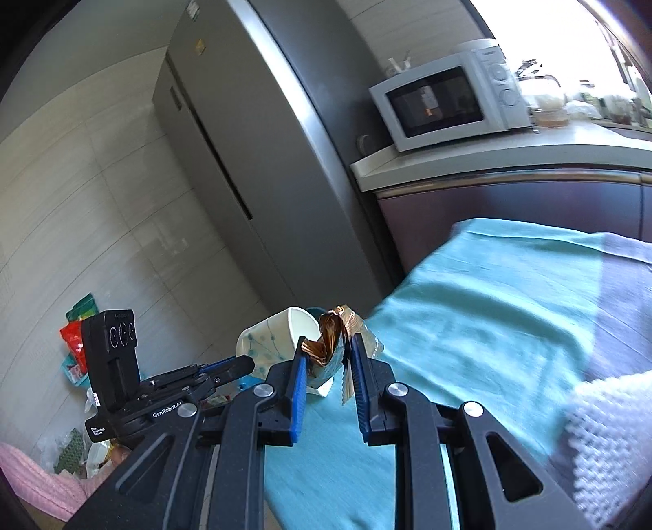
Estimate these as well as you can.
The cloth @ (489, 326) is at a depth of 19.6 cm.
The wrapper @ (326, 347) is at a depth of 11.5 cm.
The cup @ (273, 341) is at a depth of 20.4 cm.
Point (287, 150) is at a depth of 62.5 cm.
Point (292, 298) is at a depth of 122.5 cm.
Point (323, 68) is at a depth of 57.0 cm.
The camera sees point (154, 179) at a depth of 105.0 cm.
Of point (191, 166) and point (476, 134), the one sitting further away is point (191, 166).
